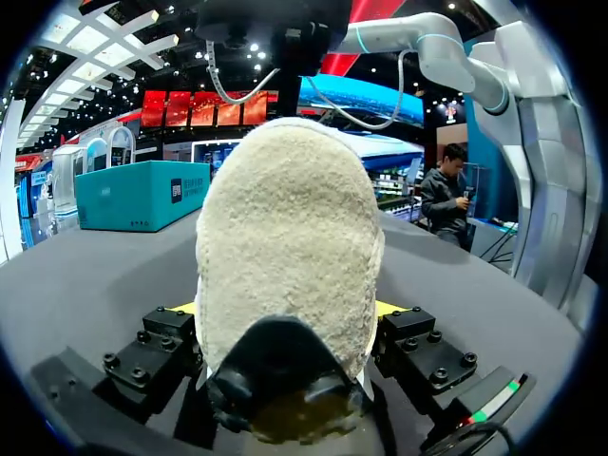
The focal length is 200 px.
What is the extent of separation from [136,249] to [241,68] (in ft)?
18.74

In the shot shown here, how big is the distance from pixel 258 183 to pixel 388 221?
1.703 ft

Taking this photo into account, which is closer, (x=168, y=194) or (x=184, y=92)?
(x=168, y=194)

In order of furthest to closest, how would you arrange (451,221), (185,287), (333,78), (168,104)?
(168,104), (333,78), (451,221), (185,287)

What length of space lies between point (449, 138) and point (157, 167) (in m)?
4.95

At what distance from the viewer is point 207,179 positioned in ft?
2.00

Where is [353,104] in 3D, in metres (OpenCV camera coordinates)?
(0.797, -1.744, 2.400)

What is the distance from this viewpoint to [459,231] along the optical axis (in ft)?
3.72

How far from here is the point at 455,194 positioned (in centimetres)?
122.6

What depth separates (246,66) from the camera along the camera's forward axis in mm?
3869

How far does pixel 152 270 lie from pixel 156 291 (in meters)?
0.05

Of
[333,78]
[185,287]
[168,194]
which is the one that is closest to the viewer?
[185,287]

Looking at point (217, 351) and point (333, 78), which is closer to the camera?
point (217, 351)

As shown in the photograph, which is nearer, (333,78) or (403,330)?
(403,330)

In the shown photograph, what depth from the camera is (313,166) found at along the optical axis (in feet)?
0.20

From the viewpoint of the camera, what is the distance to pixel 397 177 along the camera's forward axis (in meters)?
2.50

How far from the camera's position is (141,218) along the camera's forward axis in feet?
1.01

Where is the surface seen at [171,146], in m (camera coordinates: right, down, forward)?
(-3.604, -2.309, 4.582)

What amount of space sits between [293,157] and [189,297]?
0.16 meters

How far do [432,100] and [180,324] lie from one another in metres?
5.54

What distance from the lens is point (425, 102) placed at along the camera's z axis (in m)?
3.37

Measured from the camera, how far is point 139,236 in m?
0.30

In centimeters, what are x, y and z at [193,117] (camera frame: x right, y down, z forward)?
(-290.3, -306.7, 443.1)
